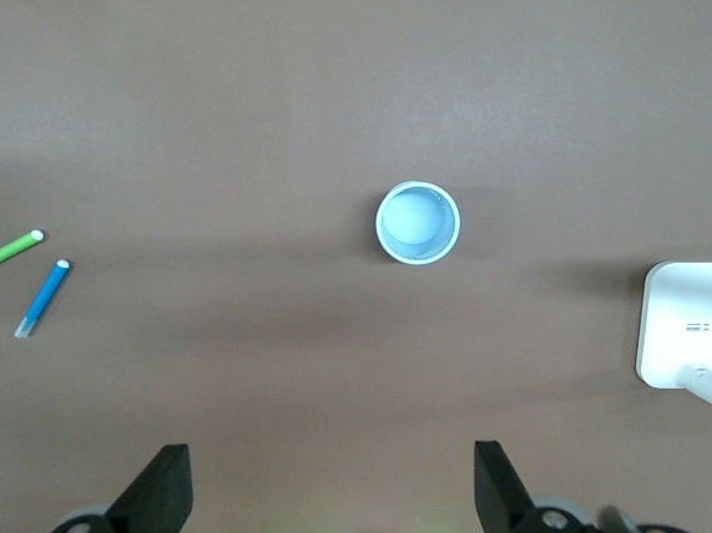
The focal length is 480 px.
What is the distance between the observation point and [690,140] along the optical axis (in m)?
0.577

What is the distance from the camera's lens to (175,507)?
0.450 feet

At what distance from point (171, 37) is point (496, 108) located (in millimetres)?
408

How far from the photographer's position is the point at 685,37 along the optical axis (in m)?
0.557

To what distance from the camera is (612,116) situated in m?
0.578

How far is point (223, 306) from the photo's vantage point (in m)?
0.657

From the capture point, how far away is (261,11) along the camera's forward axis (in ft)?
1.917

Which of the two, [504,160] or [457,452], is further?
[457,452]

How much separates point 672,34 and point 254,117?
50.7cm

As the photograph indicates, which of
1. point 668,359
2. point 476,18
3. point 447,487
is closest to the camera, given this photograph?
point 476,18

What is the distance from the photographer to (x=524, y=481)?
67.6 centimetres

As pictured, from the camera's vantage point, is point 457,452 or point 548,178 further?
point 457,452

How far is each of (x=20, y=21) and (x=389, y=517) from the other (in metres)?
0.824

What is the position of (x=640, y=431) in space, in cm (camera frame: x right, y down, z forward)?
(39.3, 22.8, 65.1)

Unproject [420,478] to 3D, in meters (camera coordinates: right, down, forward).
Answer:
(0.093, 0.306, 0.685)

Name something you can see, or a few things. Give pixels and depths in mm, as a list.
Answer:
- cup (419, 223): 610 mm

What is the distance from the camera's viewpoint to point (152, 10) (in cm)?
59.3

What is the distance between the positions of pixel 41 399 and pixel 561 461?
753mm
